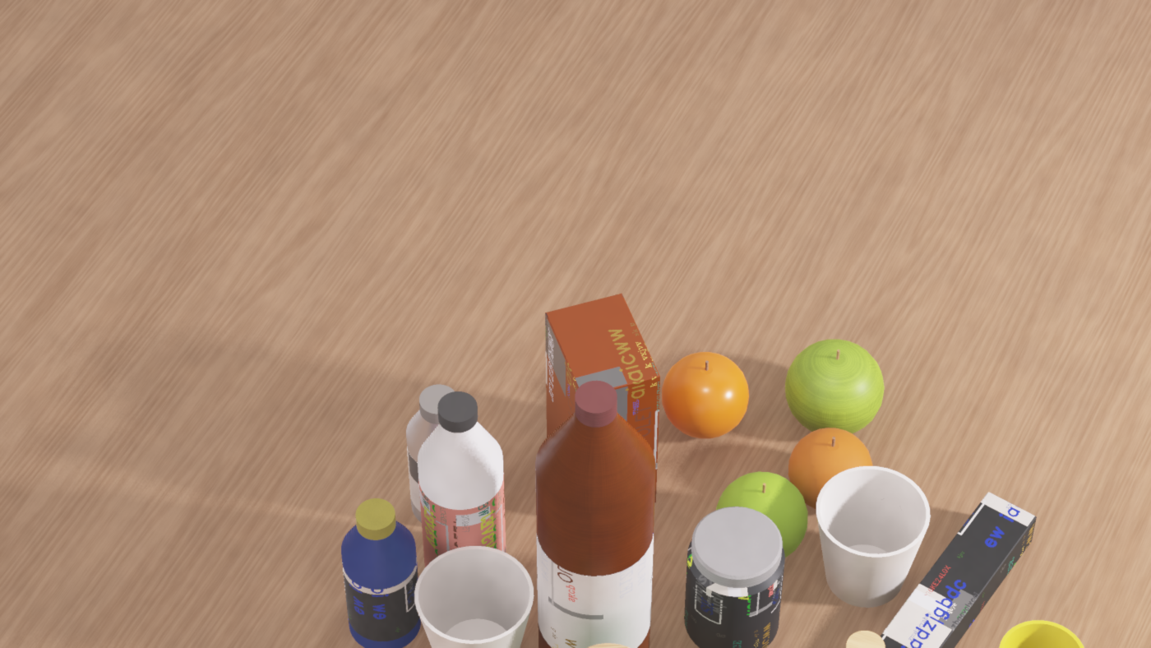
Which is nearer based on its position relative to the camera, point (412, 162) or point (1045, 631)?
point (1045, 631)

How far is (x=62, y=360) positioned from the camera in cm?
242.4

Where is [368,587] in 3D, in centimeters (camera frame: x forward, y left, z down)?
(216.3, 15.9, 20.2)

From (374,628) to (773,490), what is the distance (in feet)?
1.10

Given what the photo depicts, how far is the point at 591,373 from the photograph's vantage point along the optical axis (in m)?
2.20

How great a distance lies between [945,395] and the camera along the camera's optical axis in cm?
239.9

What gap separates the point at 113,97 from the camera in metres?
2.63

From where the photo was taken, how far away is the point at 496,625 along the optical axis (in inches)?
88.18

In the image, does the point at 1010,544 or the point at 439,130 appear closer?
the point at 1010,544

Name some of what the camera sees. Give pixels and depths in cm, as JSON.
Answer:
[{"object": "bottle", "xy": [380, 578], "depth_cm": 215.2}]

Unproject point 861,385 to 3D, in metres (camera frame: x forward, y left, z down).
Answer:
(2.319, -0.235, 0.050)

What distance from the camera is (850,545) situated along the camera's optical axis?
2.29 m

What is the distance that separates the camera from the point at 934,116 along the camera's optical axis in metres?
2.62

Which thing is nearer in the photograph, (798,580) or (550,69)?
(798,580)

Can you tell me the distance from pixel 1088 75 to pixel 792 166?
309 millimetres

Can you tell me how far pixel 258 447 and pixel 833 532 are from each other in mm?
487

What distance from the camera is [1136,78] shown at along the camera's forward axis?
2.65 metres

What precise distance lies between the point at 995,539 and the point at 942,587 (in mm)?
66
